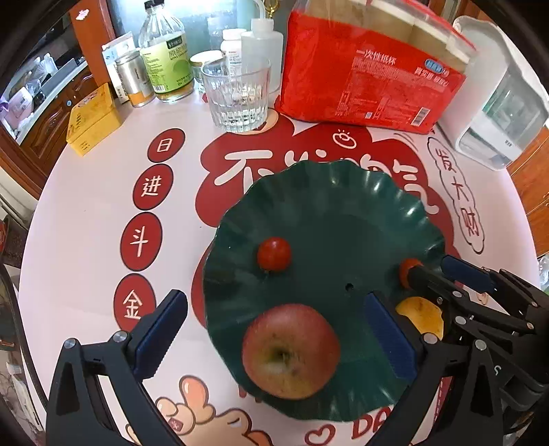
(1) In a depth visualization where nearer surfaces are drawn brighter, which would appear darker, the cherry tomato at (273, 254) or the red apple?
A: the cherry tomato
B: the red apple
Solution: A
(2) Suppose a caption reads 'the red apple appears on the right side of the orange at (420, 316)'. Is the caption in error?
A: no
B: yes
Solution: B
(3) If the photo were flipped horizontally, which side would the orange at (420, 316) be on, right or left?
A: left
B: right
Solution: A
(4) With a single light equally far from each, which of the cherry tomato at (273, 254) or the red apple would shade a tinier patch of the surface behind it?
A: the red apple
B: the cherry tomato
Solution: B
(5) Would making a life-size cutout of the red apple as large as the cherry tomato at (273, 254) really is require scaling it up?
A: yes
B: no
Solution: B
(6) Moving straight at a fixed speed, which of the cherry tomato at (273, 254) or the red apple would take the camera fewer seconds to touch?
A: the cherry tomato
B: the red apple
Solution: B
